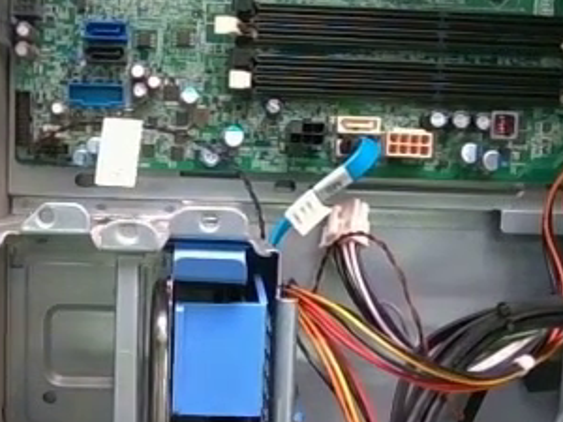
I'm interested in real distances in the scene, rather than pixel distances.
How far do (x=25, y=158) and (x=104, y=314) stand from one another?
0.243ft

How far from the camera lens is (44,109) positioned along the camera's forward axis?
0.296 m

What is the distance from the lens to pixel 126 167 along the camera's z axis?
240mm

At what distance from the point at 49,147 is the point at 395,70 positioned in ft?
0.469

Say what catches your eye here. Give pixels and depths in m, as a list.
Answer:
- disk (216, 346): 0.168 m

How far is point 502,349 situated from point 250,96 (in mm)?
139

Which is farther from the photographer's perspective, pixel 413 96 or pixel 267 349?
pixel 413 96

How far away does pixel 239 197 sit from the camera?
1.033 ft

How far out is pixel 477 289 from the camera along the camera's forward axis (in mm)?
334

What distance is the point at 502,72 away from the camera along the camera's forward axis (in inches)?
12.35

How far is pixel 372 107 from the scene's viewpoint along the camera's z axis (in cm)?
31.1

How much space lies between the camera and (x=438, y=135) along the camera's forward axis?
0.315 meters

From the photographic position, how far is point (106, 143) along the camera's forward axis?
24.1 centimetres

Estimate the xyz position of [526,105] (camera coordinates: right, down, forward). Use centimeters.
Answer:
(10.0, -4.3, 31.7)

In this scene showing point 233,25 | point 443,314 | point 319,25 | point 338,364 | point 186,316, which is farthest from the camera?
point 443,314

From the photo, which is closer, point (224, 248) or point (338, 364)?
point (224, 248)

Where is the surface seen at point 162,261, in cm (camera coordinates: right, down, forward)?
(-2.9, 1.2, 17.7)

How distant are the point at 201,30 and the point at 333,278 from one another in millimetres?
118
